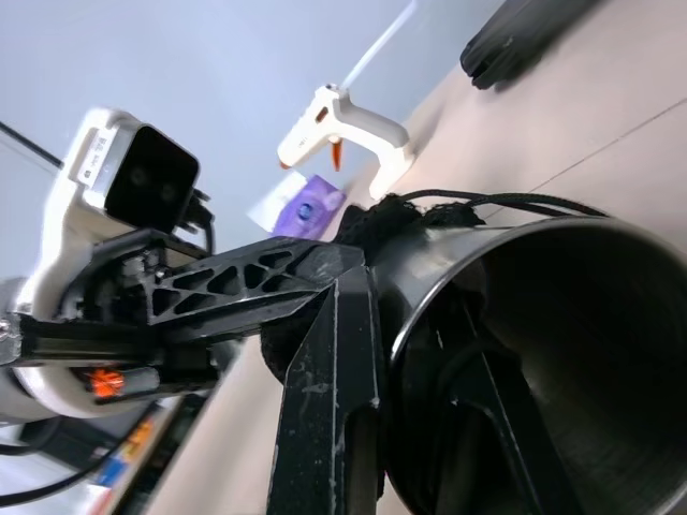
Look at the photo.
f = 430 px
- Tell me the distance between the camera and the spot at x=248, y=292.
- about 0.110 metres
- Looking at this photo, what's the depth of the spot at x=450, y=271?
- about 0.067 metres
- What's the depth of the spot at x=258, y=255 in this frame?
- about 0.116 metres
